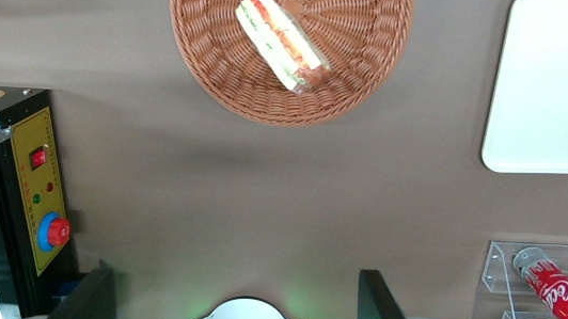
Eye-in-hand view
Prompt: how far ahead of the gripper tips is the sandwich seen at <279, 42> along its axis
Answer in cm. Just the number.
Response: 33.8

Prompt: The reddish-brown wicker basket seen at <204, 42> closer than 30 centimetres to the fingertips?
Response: nope

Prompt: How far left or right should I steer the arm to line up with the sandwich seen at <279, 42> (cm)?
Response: right 2.4

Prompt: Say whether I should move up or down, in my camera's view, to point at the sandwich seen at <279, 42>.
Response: up

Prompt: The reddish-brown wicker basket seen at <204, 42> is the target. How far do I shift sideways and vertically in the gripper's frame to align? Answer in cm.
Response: left 7.4; up 12.0

